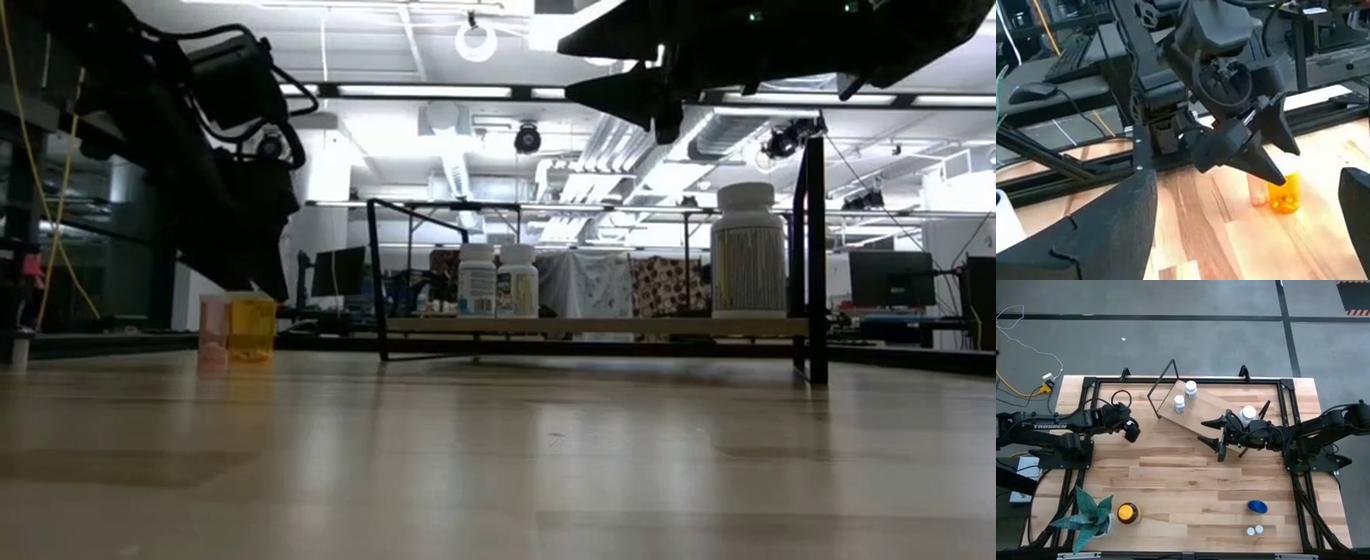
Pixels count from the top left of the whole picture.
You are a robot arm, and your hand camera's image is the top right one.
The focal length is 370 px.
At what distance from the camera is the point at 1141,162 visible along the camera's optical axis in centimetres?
60.1

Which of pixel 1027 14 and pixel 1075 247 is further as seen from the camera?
pixel 1027 14

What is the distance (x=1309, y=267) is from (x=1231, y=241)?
0.10 metres

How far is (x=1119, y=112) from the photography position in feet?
3.17

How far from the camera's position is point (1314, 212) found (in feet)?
1.44

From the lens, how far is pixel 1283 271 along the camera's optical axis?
371 millimetres

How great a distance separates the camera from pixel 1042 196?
602mm

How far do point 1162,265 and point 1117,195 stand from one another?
358 mm

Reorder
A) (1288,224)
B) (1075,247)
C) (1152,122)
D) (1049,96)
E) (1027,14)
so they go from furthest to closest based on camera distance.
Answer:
(1027,14)
(1049,96)
(1152,122)
(1288,224)
(1075,247)

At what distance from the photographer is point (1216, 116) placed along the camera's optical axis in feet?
1.27

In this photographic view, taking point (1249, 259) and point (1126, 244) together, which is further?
point (1249, 259)

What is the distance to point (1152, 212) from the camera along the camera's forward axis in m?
0.10

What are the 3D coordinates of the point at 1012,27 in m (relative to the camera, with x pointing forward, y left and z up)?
(3.196, 1.440, 0.958)

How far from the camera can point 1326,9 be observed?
2097 mm

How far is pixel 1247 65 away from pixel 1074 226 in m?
0.35

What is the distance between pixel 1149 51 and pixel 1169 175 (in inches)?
7.71

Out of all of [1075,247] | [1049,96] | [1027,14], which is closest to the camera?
[1075,247]

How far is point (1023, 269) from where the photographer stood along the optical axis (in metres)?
0.05

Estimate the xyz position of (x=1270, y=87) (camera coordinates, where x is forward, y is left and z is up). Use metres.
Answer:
(0.397, -0.097, 0.058)

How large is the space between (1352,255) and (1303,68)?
7.929ft

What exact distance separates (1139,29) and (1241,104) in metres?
0.26

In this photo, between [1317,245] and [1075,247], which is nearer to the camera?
[1075,247]

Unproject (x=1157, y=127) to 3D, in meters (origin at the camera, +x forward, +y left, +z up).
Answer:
(0.596, 0.038, 0.021)
